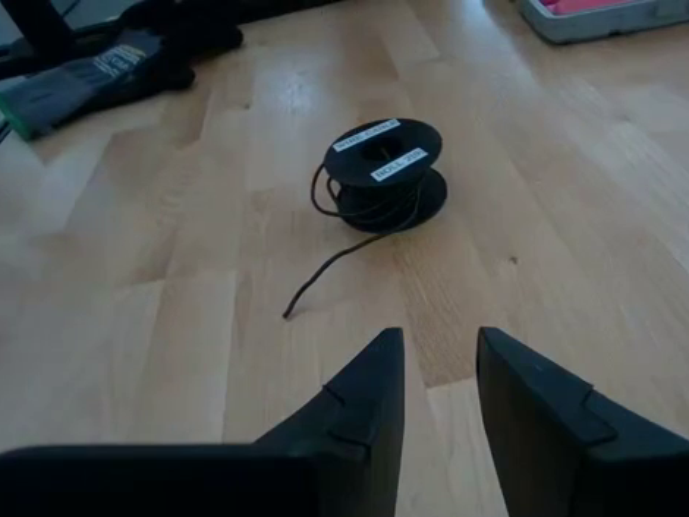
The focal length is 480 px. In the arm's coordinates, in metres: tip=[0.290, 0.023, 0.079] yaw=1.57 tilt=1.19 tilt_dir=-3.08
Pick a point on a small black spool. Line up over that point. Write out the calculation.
Small black spool: pixel (389, 196)
Going straight down, the gripper lands at: (464, 493)
Error right in the image: about -0.023 m
Error up in the image: about 0.143 m
Image right, in the arm's axes = (cos(yaw), sin(yaw)) = (cos(1.57), sin(1.57)) = (0.001, 1.000)
Image up, in the arm's axes = (-sin(yaw), cos(yaw)) = (-1.000, 0.001)
Move = error right * image right + error up * image up = -0.023 * (0.001, 1.000) + 0.143 * (-1.000, 0.001) = (-0.143, -0.023) m
New position = tip + move = (0.290, 0.023) + (-0.143, -0.023) = (0.147, 0.000) m
Distance to move = sqrt((-0.143)^2 + (-0.023)^2) = 0.145 m
Lined up before the move (within 0.02 m)? 0.145 >= 0.02, so no
